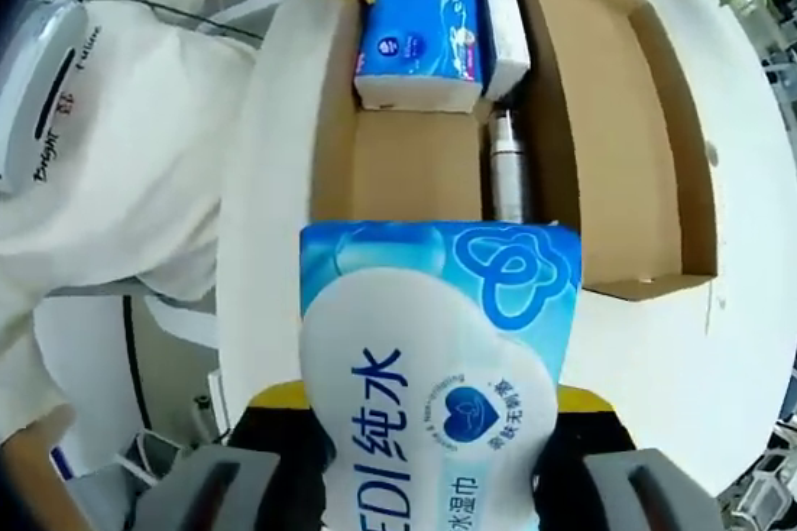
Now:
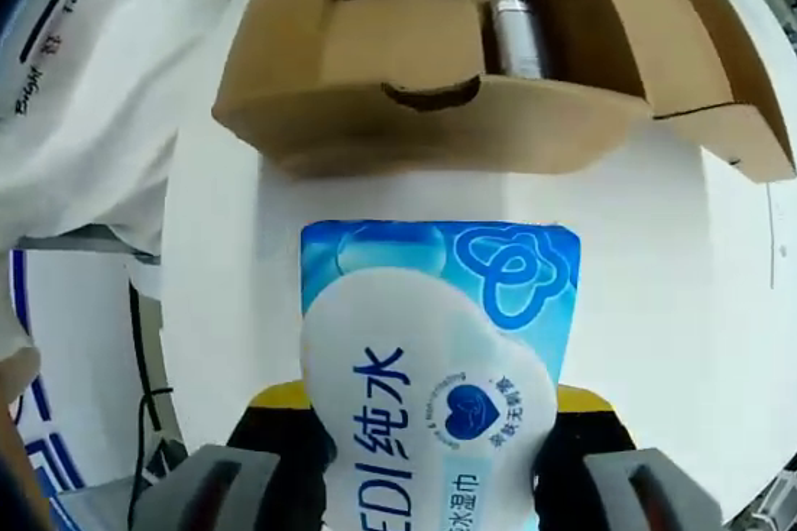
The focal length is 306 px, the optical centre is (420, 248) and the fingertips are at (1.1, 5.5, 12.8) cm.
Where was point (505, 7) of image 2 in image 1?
[501, 149]
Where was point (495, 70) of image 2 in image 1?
[488, 203]
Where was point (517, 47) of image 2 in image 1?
[507, 191]
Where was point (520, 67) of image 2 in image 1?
[507, 211]
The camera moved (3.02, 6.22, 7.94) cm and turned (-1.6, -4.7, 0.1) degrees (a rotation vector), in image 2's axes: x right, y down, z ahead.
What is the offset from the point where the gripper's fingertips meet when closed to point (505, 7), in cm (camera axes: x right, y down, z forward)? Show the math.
In image 1: (501, 149)
Lens distortion: too large to triangulate
Depth: about 13.7 cm
Right of the camera: about 5.1 cm
Down from the camera: about -14.6 cm
From the fingertips = (right, down, depth) - fingertips = (5.1, -14.6, 13.7) - (1.1, 5.5, 12.8) = (4.0, -20.1, 0.9) cm
If I closed now, would that point be between the fingertips? no
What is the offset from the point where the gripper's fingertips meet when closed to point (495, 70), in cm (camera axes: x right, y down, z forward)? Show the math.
In image 1: (488, 203)
Lens distortion: too large to triangulate
Depth: about 16.3 cm
Right of the camera: about 4.6 cm
Down from the camera: about -11.2 cm
From the fingertips = (right, down, depth) - fingertips = (4.6, -11.2, 16.3) - (1.1, 5.5, 12.8) = (3.5, -16.7, 3.5) cm
If I closed now, would that point be between the fingertips? no
